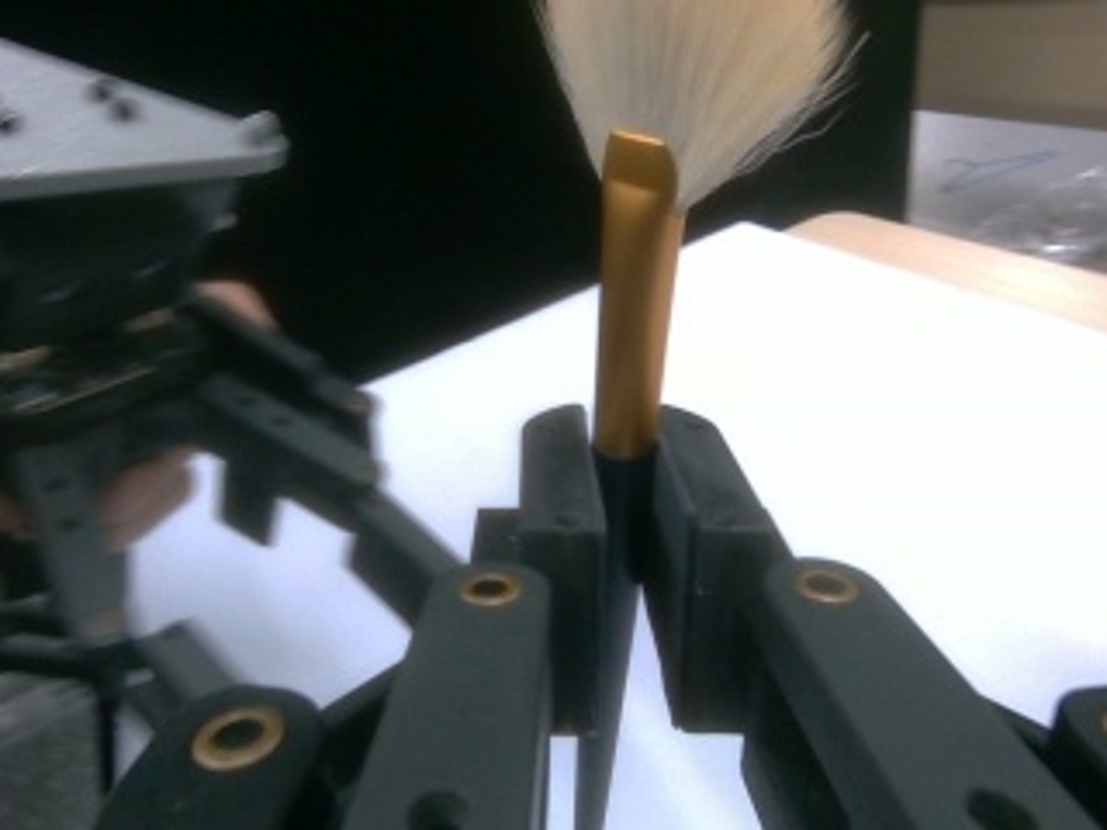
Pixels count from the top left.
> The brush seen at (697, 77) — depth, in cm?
7.8 centimetres, roughly.
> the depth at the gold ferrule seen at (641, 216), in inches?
Approximately 3.2 inches.
